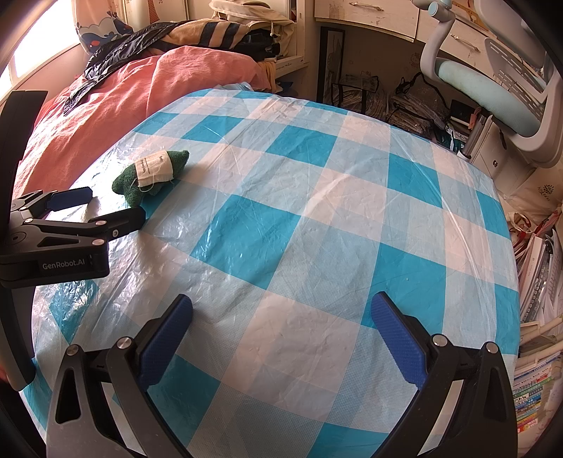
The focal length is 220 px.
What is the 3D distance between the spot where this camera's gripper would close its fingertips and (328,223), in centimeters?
5.5

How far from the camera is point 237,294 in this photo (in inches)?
4.50

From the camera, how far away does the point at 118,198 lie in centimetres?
15.9

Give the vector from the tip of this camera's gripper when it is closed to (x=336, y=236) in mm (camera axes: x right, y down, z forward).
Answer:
(34, -36, 5)

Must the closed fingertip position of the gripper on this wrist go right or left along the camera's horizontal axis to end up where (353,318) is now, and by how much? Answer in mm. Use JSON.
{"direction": "right", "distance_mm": 37}

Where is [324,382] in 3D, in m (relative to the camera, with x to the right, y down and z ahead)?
(0.021, 0.071, 0.087)

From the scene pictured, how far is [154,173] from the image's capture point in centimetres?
14.1

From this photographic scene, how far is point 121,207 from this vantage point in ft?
0.50

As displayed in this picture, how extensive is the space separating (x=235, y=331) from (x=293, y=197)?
3.82 inches

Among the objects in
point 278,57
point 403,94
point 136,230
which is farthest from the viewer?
point 403,94

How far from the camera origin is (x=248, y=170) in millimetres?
170

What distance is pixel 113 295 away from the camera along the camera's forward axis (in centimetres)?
10.9

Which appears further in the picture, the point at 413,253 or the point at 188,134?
the point at 188,134

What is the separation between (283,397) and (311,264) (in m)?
0.07

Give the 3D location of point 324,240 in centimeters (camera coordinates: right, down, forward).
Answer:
(2.7, 0.2, 13.3)

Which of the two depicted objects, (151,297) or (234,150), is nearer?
(151,297)

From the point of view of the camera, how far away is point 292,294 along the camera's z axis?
11.4 centimetres

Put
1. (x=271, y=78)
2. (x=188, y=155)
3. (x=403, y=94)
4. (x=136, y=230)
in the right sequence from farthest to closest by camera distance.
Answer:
(x=403, y=94)
(x=271, y=78)
(x=188, y=155)
(x=136, y=230)

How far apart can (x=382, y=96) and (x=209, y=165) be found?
116.0cm

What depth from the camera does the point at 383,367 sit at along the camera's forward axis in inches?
3.48

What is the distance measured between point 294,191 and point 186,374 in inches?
5.44

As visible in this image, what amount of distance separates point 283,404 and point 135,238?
0.14 meters

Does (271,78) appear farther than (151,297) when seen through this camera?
Yes

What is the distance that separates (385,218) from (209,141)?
0.18 m

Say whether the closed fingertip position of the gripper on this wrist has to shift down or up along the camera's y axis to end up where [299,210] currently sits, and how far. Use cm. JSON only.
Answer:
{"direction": "up", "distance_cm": 5.4}

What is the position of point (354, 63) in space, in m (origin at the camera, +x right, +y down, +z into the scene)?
(0.454, -1.084, 0.975)

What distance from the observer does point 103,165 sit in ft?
0.63
